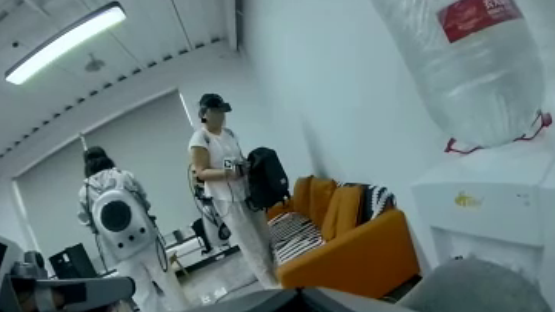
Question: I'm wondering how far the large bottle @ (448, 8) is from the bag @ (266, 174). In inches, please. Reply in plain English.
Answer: Between the bag @ (266, 174) and the large bottle @ (448, 8), the distance is 54.5in.

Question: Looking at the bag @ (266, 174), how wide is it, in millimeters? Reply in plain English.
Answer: The width of the bag @ (266, 174) is 267mm.

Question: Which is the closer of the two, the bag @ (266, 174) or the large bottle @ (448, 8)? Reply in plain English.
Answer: Of the two, the bag @ (266, 174) and the large bottle @ (448, 8), the one nearest the camera is the large bottle.

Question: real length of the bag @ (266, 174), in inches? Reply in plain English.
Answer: At full length, the bag @ (266, 174) measures close to 15.5in.

